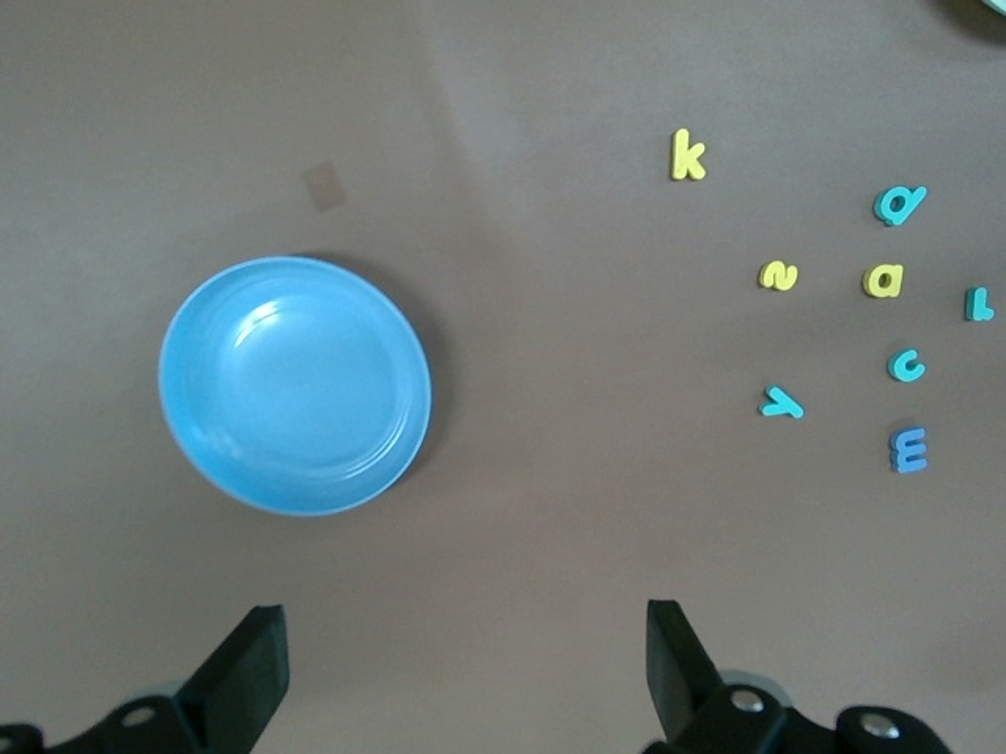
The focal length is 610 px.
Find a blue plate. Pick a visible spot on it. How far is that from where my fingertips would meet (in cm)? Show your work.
Where the fingertips would meet: pixel (469, 614), depth ≈ 16.4 cm
Blue plate: pixel (294, 373), depth ≈ 46.1 cm
Forward = object depth - fingertip depth = 46.1 - 16.4 = 29.7 cm
Right of the fingertips ≈ -15.1 cm
Down from the fingertips ≈ -7.0 cm
Total distance = √(forward² + right² + down²) = √(29.7² + (-15.1)² + (-7.0)²) = 34.0 cm
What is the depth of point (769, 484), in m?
0.502
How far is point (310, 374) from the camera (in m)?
0.462
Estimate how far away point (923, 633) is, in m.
0.546
